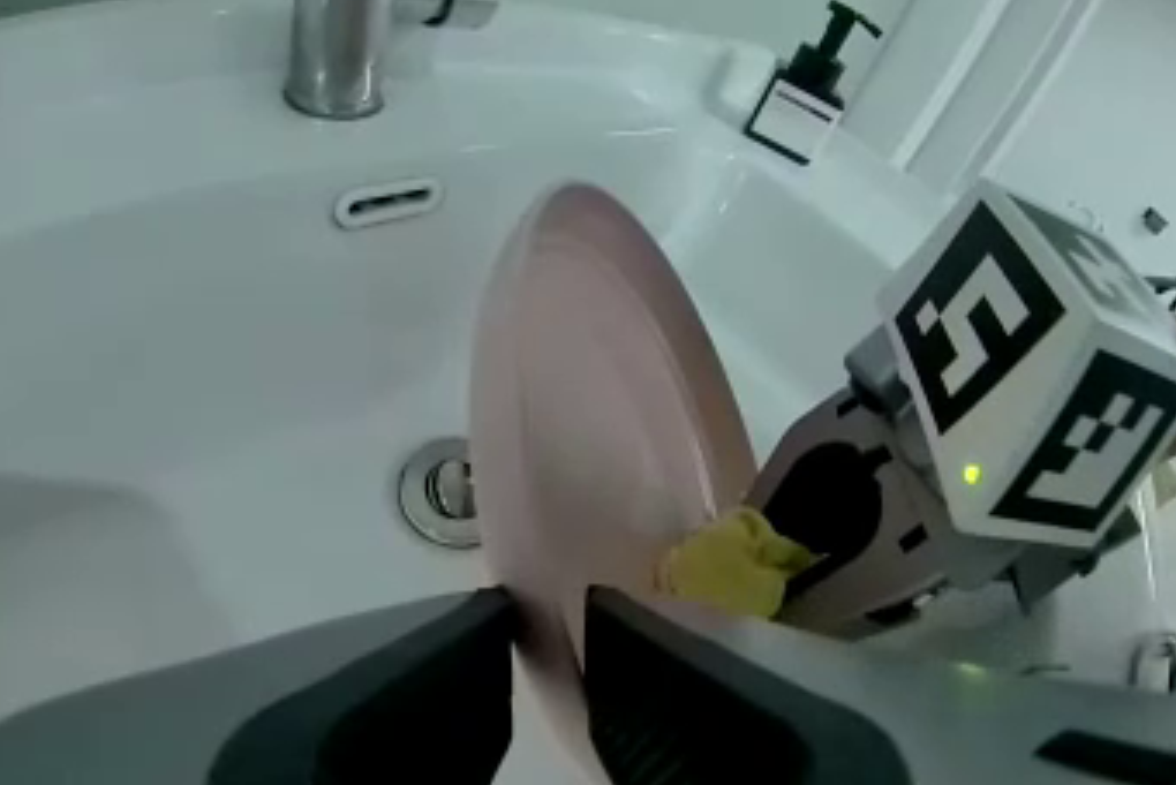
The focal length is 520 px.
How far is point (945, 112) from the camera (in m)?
1.11
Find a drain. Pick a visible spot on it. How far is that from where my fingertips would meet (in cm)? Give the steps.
Where the fingertips would meet: at (577, 570), depth ~ 11.0 cm
Drain: at (434, 492), depth ~ 26.6 cm
Forward = object depth - fingertip depth = 26.6 - 11.0 = 15.6 cm
Right of the fingertips ~ -6.4 cm
Down from the fingertips ~ 3.3 cm
Distance = sqrt(forward**2 + right**2 + down**2) = sqrt(15.6**2 + (-6.4)**2 + 3.3**2) = 17.2 cm
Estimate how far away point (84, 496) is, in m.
0.19
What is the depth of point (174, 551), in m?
0.20
